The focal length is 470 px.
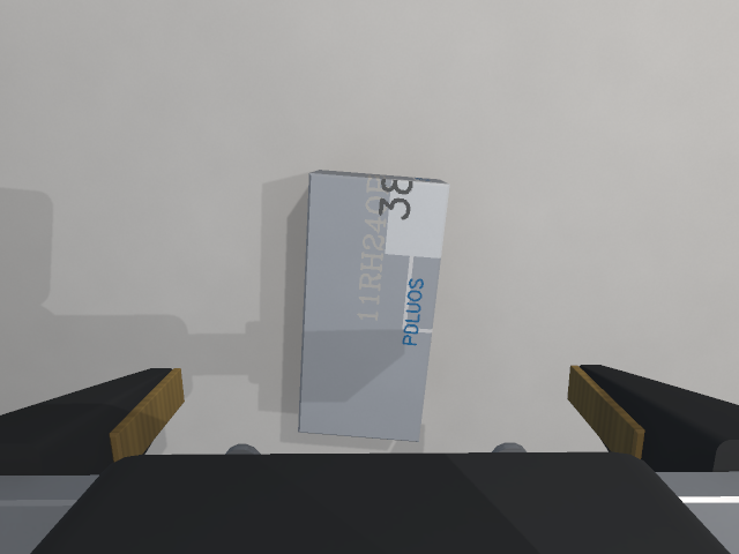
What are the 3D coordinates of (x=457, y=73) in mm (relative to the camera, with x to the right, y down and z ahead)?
(32, -74, 171)

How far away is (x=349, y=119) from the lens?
0.17 metres

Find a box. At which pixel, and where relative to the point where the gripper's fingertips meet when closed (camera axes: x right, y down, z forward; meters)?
(368, 302), offset (-0.001, -0.016, 0.053)

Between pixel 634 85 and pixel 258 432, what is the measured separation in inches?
8.11

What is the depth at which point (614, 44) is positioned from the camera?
167 mm

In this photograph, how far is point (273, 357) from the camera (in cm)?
20.1

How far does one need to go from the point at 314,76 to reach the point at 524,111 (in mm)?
78

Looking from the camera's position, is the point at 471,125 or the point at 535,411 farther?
the point at 535,411

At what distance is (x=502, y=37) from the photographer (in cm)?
16.7

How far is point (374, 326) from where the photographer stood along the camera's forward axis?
0.543 ft

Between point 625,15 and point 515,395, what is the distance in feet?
0.49

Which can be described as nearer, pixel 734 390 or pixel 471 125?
pixel 471 125

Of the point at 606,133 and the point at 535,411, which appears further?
the point at 535,411

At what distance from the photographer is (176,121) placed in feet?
0.58

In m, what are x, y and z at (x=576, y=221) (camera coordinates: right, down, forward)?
(0.081, -0.022, 0.183)

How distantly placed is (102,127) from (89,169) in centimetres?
1.7

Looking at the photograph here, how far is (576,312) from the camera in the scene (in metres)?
0.19

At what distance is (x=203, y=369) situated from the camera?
0.20 meters
